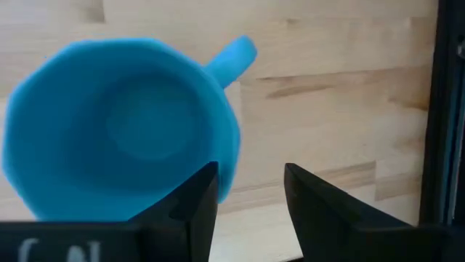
The blue mug @ column 119, row 131 lies ahead of the gripper tips, along the gripper axis, by 7.6 cm.
